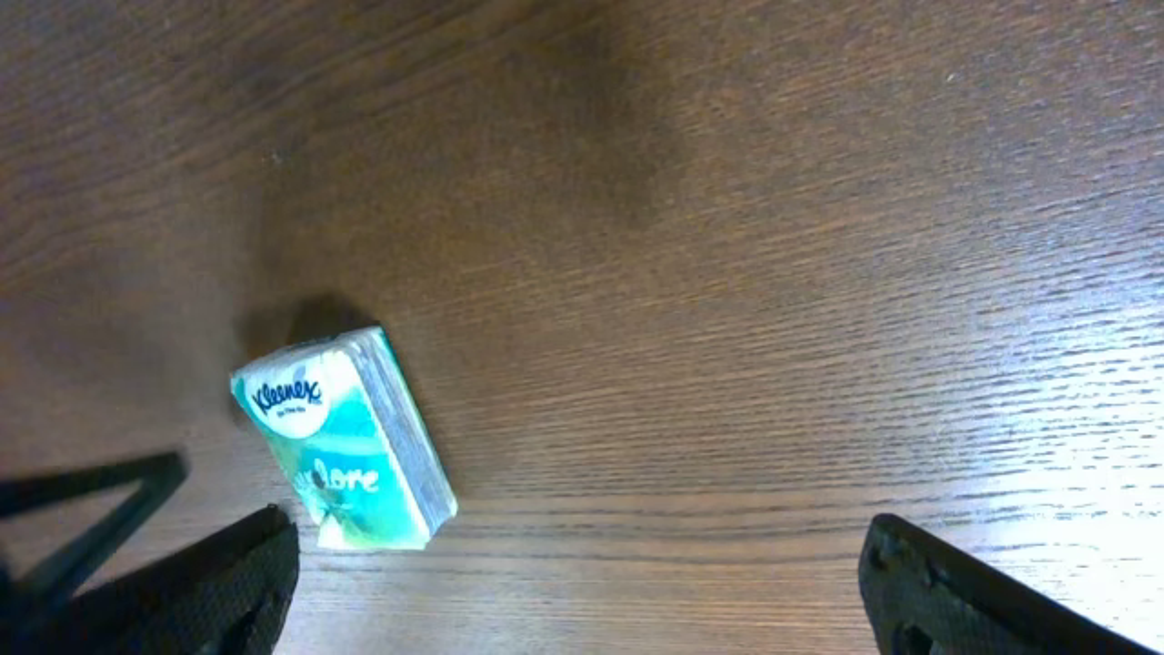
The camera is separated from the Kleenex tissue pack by 7.3 in.
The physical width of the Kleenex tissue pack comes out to 1.9 in.
